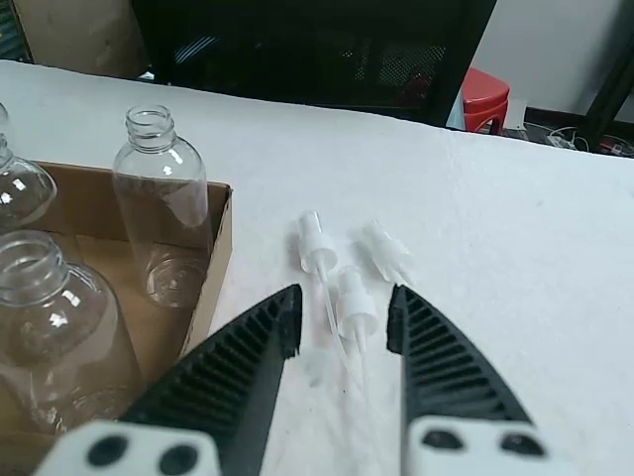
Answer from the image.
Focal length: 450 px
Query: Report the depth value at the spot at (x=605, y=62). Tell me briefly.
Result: I'd say 172.0 centimetres.
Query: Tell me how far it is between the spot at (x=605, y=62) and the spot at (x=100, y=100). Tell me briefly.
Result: I'd say 191.1 centimetres.
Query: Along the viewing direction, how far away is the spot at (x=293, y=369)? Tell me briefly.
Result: It's roughly 25.7 centimetres from the lens.
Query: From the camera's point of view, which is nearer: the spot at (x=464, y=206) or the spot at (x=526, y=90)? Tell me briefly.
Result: The spot at (x=464, y=206) is closest.
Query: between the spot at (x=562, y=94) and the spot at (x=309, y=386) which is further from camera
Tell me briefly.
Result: The more distant is the spot at (x=562, y=94).
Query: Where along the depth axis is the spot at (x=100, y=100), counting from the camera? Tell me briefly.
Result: Roughly 46.1 centimetres from the viewpoint.
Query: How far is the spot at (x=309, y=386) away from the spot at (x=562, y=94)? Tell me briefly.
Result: 197.5 centimetres or so.
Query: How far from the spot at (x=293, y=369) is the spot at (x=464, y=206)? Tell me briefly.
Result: Around 22.1 centimetres.
